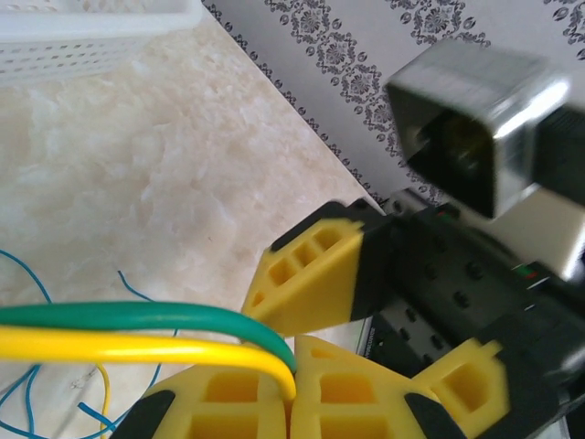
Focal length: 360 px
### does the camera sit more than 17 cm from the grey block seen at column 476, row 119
no

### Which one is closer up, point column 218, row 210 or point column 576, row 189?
point column 576, row 189

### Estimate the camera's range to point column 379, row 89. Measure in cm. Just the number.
55.2

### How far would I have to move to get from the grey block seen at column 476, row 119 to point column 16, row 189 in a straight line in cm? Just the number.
28.2

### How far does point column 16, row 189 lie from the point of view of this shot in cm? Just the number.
24.6

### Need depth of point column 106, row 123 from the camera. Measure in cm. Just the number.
31.5

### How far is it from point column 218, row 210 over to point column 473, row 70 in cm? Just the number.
29.1

